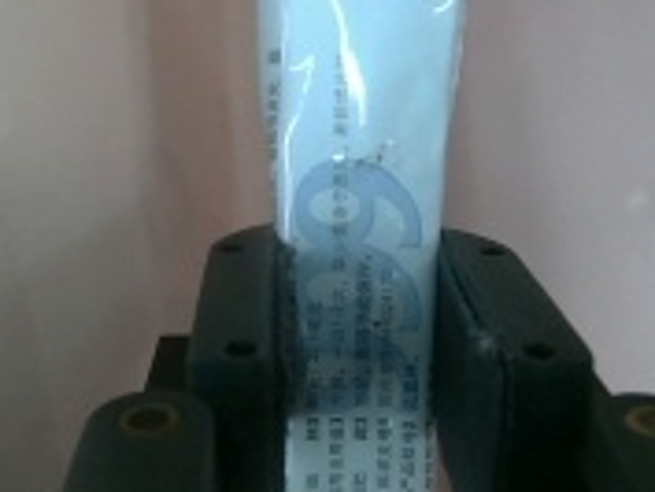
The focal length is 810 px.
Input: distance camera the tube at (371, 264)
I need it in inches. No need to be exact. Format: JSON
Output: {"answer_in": 4}
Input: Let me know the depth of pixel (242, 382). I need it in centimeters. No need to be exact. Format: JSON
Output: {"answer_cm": 8}
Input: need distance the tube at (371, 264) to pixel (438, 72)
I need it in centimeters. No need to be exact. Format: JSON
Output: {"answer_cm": 2}
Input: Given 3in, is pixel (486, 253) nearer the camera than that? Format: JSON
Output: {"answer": false}
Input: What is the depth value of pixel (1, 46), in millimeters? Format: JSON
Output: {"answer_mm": 90}
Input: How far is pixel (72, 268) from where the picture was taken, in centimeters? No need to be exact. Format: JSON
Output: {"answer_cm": 10}
